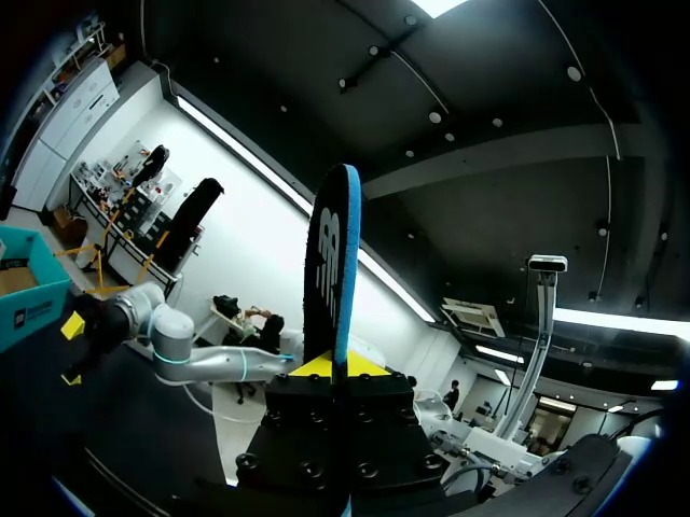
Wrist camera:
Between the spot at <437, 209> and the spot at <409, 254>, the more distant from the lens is the spot at <409, 254>.
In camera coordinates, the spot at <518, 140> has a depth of 109 centimetres.
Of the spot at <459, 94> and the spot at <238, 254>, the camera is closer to the spot at <459, 94>.
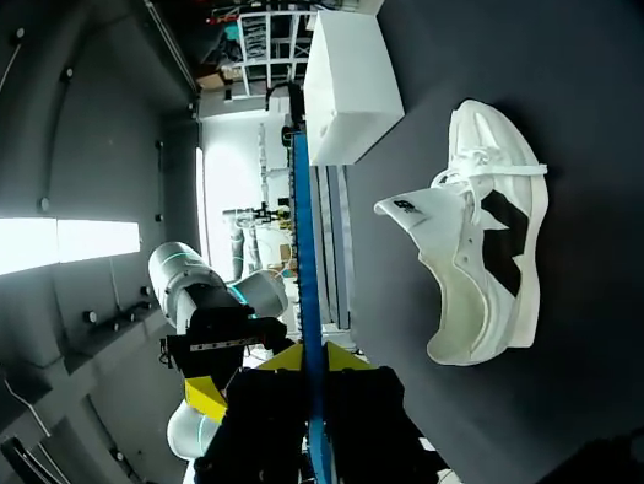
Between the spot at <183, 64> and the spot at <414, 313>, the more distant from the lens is the spot at <183, 64>.
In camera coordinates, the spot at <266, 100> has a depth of 353 centimetres.
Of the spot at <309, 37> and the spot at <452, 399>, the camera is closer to the spot at <452, 399>.
